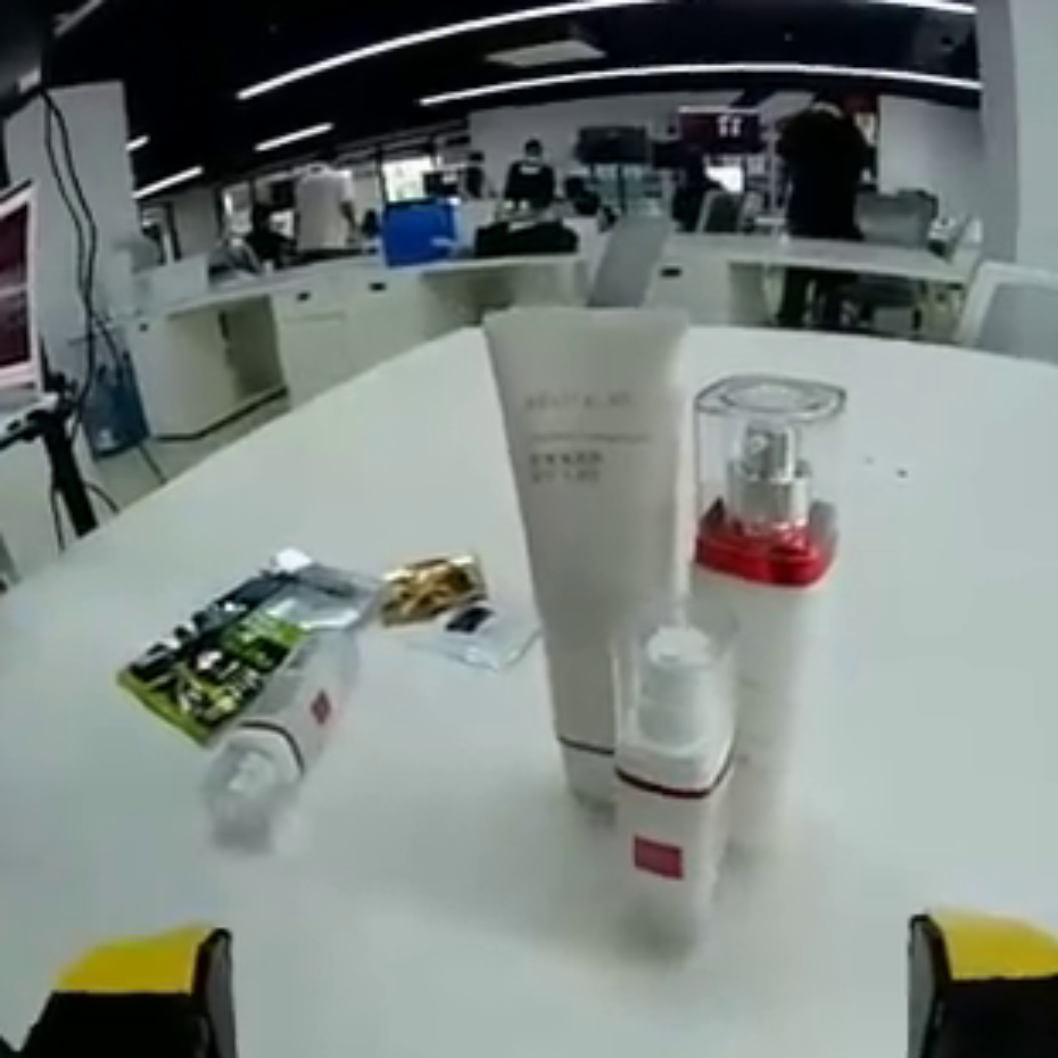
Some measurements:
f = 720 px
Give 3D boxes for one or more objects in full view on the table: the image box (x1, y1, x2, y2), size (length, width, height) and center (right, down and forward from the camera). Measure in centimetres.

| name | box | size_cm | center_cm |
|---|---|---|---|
| small white spray bottle | [614, 601, 737, 949] | [3.0, 2.7, 12.0] | [4.0, 8.4, 19.2] |

